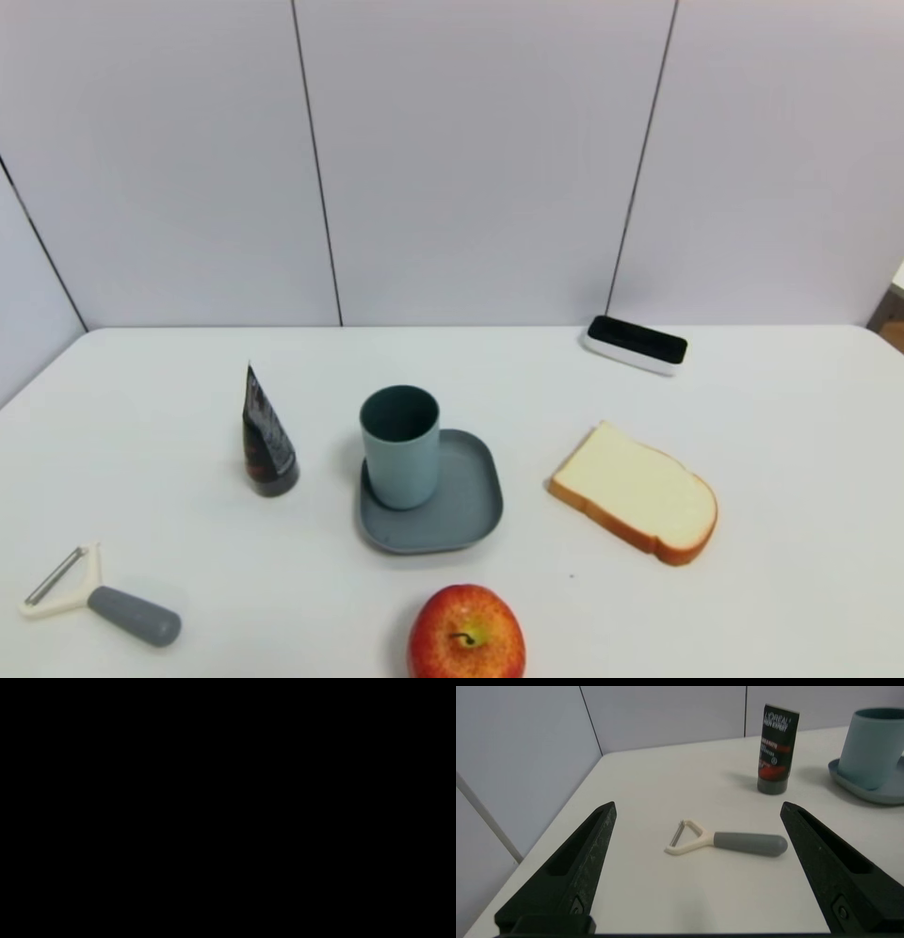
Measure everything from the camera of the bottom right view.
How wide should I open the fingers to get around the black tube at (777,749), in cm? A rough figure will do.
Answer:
My estimate is 5 cm.
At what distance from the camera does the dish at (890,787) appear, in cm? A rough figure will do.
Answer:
Roughly 34 cm.
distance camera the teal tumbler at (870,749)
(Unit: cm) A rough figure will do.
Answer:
I'd estimate 31 cm.
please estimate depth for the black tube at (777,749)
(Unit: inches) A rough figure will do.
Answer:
The camera is 13 in from the black tube at (777,749).
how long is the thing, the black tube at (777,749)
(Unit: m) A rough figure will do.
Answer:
Estimated 0.13 m.
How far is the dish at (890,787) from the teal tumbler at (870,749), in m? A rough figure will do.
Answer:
Looks like 0.08 m.
